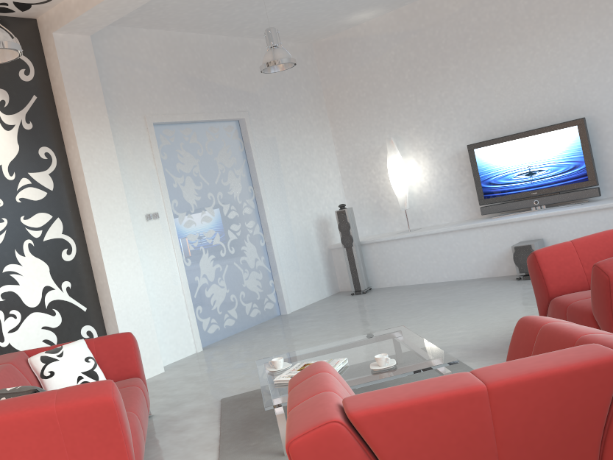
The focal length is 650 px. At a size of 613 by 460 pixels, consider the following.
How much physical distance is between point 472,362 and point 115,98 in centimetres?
429

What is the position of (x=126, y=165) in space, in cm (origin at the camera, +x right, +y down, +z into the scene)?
(-181, -65, 652)

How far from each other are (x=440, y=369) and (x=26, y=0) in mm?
4526

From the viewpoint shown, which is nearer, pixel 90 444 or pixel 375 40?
pixel 90 444

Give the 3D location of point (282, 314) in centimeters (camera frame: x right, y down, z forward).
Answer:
(-30, 105, 812)

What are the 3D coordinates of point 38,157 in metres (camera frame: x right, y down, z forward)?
(-2.40, -0.65, 5.79)

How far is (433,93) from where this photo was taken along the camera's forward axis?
833 centimetres

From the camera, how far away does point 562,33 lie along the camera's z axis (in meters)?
7.29

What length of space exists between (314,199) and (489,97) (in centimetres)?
259

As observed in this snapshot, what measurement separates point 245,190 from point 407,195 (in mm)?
2106

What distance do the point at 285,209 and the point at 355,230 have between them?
38.0 inches

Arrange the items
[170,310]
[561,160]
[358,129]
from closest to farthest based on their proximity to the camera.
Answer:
[170,310] < [561,160] < [358,129]

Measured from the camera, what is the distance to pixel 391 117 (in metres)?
8.75

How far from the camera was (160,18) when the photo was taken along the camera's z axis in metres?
6.73

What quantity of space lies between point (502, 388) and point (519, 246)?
5522mm

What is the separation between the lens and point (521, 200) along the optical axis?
25.1 ft

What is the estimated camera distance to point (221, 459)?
3.67 meters

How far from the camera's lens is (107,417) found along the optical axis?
3.06 meters

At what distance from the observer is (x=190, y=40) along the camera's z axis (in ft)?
24.5

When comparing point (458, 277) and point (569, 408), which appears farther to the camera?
point (458, 277)

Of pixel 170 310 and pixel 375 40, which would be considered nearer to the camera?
pixel 170 310

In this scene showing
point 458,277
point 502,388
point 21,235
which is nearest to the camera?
point 502,388

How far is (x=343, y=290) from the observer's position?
8971 millimetres
